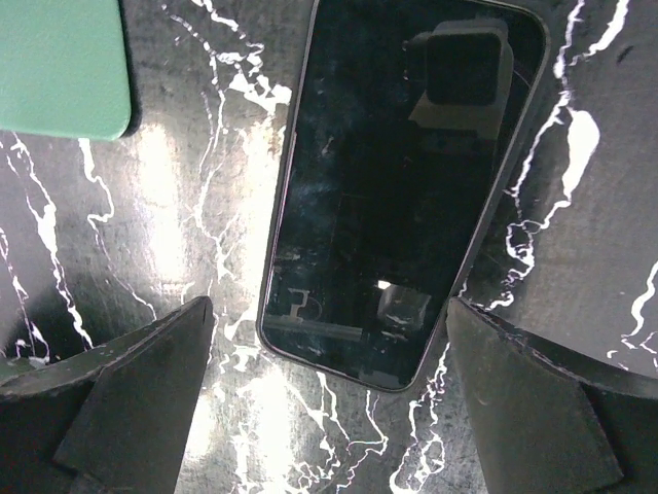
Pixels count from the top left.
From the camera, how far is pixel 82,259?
20.9 cm

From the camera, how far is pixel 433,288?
15.8 cm

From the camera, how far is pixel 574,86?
12.1 cm

